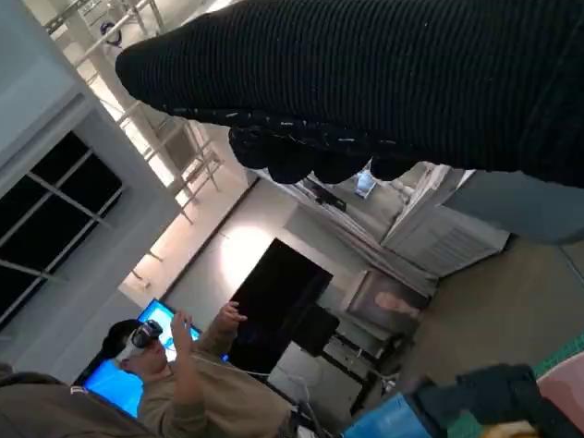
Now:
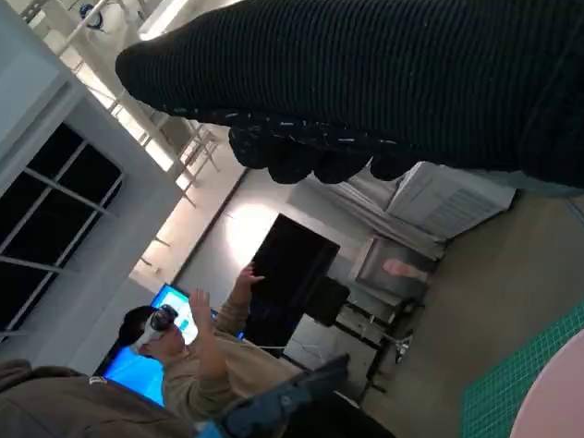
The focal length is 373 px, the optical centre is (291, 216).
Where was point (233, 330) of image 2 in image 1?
[217, 352]
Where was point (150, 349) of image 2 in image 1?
[130, 365]
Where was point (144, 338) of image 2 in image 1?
[125, 353]
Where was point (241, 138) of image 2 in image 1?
on the gripper
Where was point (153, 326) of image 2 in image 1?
[135, 343]
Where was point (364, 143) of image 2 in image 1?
on the gripper
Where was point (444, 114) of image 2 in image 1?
on the gripper
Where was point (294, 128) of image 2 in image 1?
on the gripper
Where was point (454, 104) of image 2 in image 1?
on the gripper
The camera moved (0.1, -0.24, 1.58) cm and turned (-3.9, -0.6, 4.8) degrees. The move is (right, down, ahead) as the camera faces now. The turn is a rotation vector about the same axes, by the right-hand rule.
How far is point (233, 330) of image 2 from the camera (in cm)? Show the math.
Match in image 1: (217, 352)
Lens distortion: small
Without the rotation = (217, 352) rotated by (3.9, 0.6, -4.8) degrees = (233, 329)
Parallax in y = 329 - 330 = -1 px, too small to triangulate
Depth ≈ 132.1 cm
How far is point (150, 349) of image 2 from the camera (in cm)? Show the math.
Match in image 1: (130, 365)
Lens distortion: small
Without the rotation = (130, 365) rotated by (3.9, 0.6, -4.8) degrees = (150, 348)
Parallax in y = 348 - 349 = -1 px, too small to triangulate
Depth ≈ 117.4 cm
